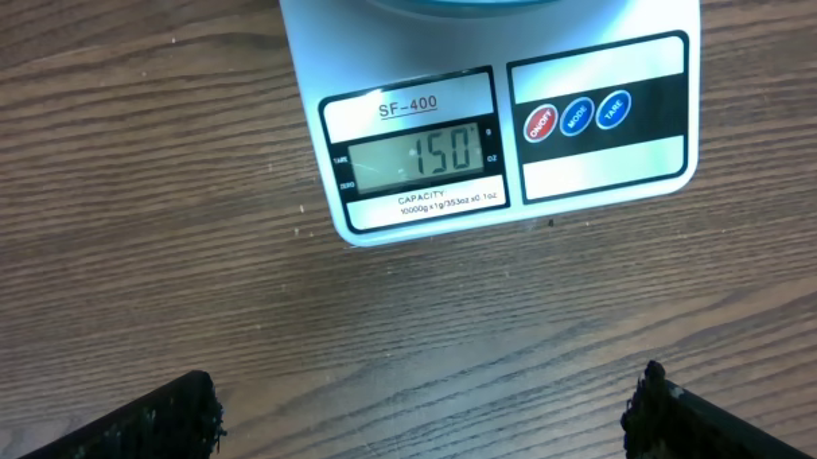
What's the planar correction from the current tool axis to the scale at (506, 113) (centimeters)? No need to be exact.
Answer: right: 3cm; up: 4cm
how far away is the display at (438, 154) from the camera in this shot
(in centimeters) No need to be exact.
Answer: 18cm
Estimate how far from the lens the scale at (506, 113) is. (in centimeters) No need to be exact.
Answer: 17cm
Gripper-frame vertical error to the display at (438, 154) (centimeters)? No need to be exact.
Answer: up: 3cm
